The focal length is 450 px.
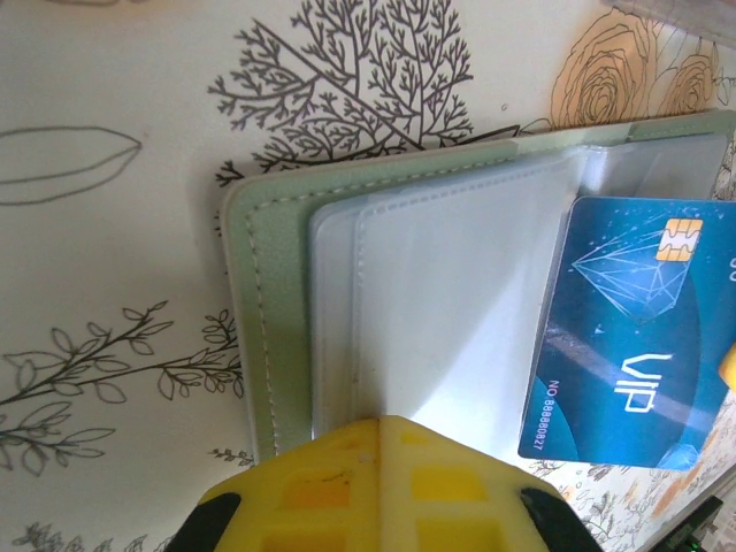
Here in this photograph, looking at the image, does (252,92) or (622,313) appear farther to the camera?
(622,313)

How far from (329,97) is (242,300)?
1.34 inches

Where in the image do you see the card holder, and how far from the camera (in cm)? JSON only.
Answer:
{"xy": [255, 334], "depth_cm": 7.4}

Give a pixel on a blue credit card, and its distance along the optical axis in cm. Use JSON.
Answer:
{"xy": [627, 334], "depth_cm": 11.5}

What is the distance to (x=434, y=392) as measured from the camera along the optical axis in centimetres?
10.3

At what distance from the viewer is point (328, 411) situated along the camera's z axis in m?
0.085

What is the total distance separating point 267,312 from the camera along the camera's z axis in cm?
7.3

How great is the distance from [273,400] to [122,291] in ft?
0.107

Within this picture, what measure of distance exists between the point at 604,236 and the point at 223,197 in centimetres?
8.8

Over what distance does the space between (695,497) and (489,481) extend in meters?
0.490

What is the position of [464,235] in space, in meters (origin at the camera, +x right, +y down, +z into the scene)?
(0.018, -0.008, 0.089)

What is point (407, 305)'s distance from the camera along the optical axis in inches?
3.44

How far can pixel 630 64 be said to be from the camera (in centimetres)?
10.6

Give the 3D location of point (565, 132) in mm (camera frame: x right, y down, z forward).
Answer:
(42, -32, 98)

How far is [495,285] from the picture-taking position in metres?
0.101

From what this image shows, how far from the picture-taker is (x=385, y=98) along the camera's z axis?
0.073 m

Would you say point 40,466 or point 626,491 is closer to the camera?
point 40,466

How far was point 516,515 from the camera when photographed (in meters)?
0.058

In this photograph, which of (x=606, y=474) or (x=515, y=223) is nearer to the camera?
(x=515, y=223)
